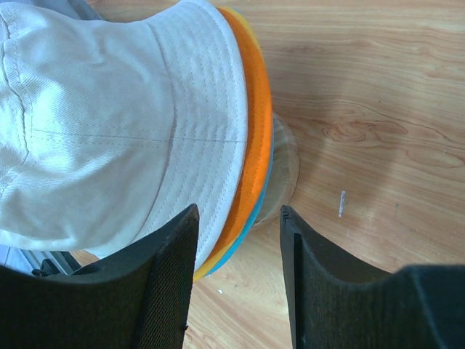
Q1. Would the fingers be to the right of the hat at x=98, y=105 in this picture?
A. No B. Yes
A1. B. Yes

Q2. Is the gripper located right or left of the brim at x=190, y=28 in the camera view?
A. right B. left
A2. A. right

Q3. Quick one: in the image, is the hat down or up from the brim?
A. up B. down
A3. B. down

